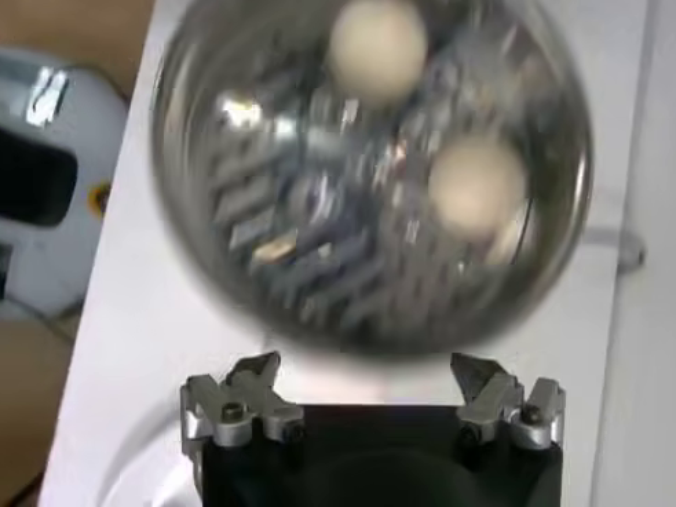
<question>Say the depth of the steamer @ 244,234. Report lengths in centimetres.</question>
<answer>34.4 centimeters.</answer>
<question>Work out how far the point at 415,148 is from the camera's viewpoint. Report lengths in centimetres.</question>
<answer>36.7 centimeters.</answer>
<question>Give me the range from the camera to the point at 98,482. Report lengths in centimetres.</question>
<answer>45.1 centimeters.</answer>
<question>Give the depth of the point at 485,453 relative to the camera. Report lengths in centimetres.</question>
<answer>14.2 centimeters.</answer>
<question>The point at 488,148 is how far from the steamer @ 244,234 in centimetres?</question>
<answer>19.0 centimeters.</answer>
